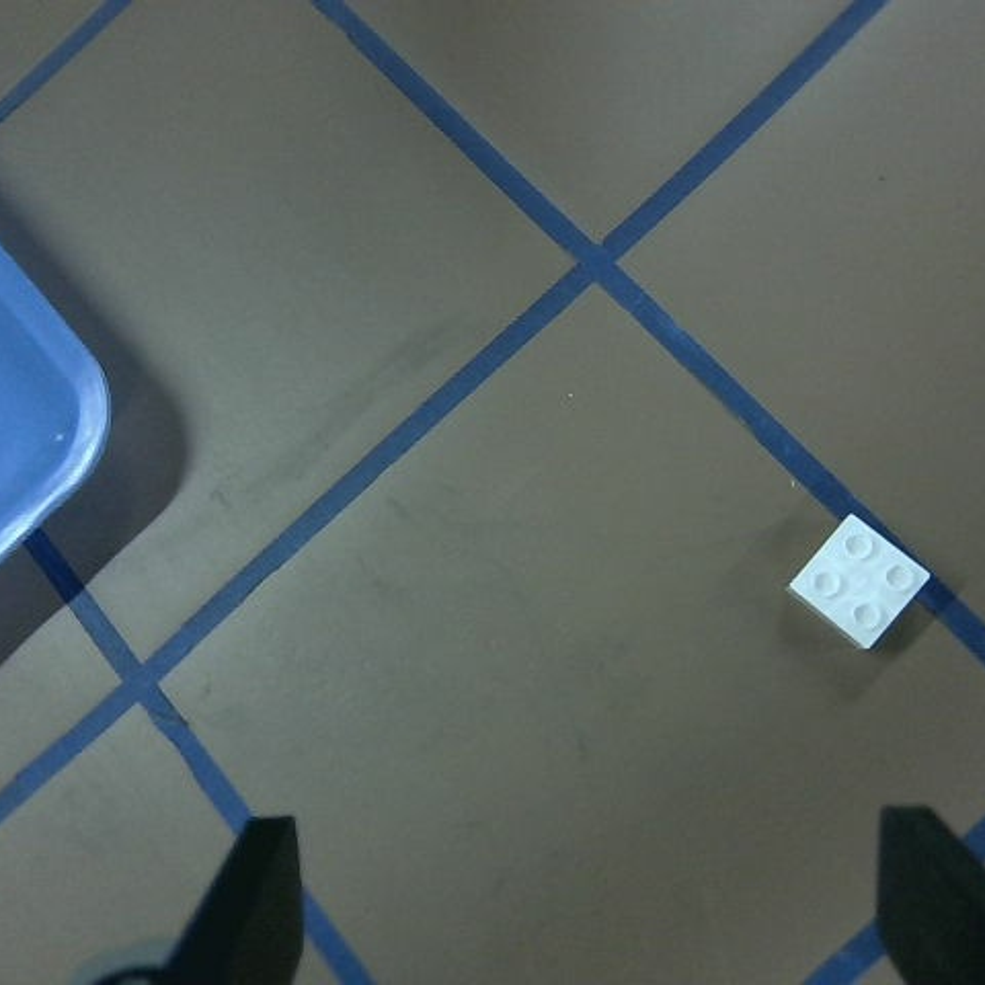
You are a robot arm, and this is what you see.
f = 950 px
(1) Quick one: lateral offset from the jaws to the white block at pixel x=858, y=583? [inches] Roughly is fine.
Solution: 4 inches right
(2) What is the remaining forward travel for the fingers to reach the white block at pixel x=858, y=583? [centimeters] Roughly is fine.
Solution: 15 centimeters
